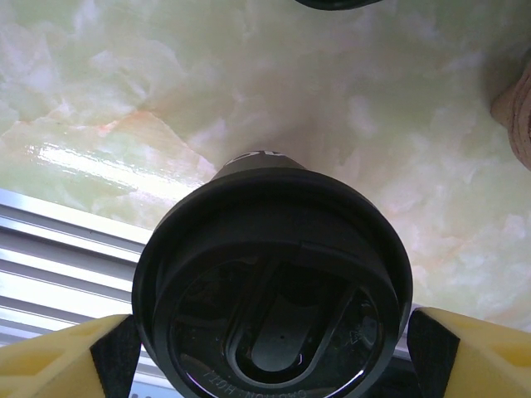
Operator: how much up/down does the arm need to go, in the tool frame, to face the takeout coffee at x=274, y=307 straight on
Measure in centimeters. Digits only. Count up as positive.
Robot: 1.1
